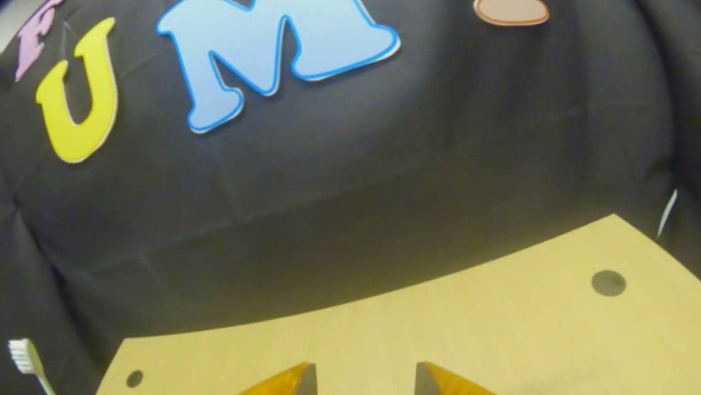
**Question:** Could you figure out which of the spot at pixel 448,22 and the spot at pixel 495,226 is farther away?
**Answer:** spot at pixel 495,226

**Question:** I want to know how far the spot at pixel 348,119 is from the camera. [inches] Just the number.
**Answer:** 16.7

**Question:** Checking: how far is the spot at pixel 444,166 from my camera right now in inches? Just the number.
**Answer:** 17.7

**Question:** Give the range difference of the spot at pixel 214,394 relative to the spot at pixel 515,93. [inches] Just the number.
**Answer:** -3.3

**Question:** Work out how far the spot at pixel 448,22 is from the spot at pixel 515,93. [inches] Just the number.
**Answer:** 6.4

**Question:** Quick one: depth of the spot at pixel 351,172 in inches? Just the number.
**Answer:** 17.9

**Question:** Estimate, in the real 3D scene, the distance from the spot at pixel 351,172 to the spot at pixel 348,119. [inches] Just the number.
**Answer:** 3.5

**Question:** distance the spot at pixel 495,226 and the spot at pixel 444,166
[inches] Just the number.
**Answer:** 6.3

